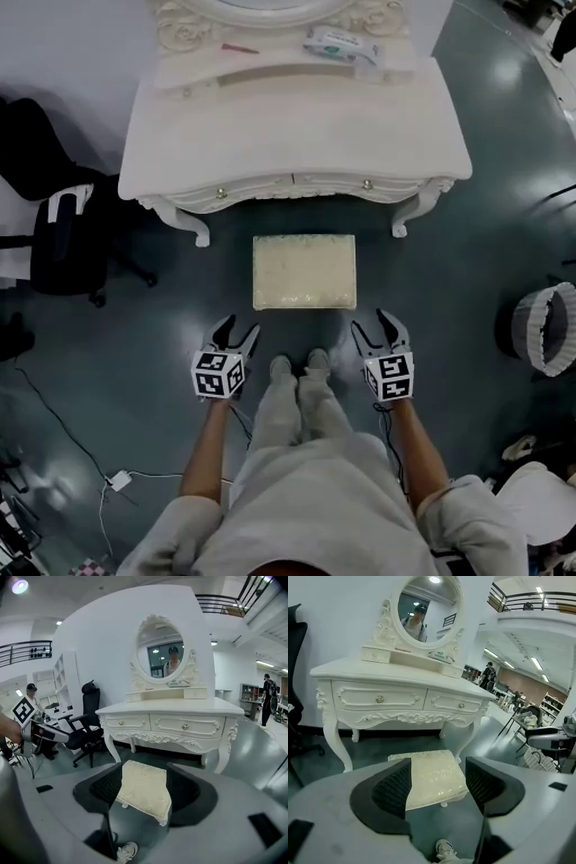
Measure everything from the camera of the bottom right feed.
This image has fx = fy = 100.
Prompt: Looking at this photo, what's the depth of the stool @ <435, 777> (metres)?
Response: 0.429 metres

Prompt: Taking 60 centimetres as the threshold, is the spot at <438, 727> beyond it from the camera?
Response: Yes

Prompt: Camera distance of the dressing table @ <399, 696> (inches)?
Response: 16.2 inches

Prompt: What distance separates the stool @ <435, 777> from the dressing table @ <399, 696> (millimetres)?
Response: 386 millimetres

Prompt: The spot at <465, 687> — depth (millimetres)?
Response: 520 millimetres

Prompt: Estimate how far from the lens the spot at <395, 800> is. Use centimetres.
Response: 7.0 centimetres

